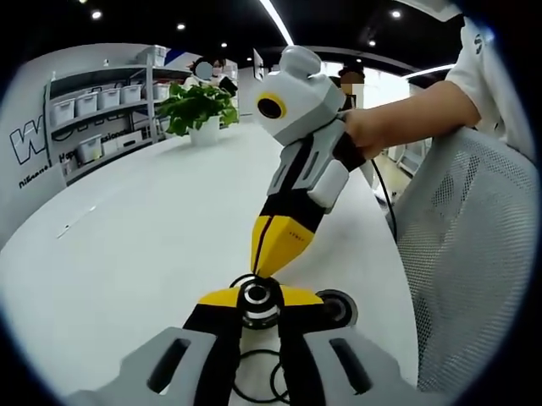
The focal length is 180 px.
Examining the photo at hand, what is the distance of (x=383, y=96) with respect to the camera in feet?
12.728

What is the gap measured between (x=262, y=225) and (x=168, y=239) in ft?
0.467

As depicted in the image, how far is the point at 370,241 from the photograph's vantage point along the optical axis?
19.4 cm

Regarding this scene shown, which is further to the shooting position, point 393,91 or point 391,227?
point 393,91

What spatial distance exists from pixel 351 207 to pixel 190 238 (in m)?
0.238

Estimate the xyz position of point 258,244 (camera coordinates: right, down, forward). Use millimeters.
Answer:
(-7, 28, 131)

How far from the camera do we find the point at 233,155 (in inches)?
21.15

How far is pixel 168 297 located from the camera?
133mm

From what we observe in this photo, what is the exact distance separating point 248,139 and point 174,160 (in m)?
0.353

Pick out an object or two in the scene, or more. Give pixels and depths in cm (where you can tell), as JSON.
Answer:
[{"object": "small metal wheel", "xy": [260, 305], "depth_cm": 11.3}, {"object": "thin black rubber ring", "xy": [243, 280]}, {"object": "green plant", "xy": [196, 107], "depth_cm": 60.3}]

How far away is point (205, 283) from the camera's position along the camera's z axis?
151 mm

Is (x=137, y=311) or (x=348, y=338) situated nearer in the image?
(x=348, y=338)

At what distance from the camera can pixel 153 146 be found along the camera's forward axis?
0.929m

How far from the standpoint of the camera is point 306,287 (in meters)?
0.148

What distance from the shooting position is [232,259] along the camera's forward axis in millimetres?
180

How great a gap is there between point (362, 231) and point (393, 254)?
2.15 inches

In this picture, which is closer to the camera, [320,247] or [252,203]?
[320,247]

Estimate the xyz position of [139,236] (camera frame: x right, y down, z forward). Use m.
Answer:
(-0.184, 0.043, 0.206)
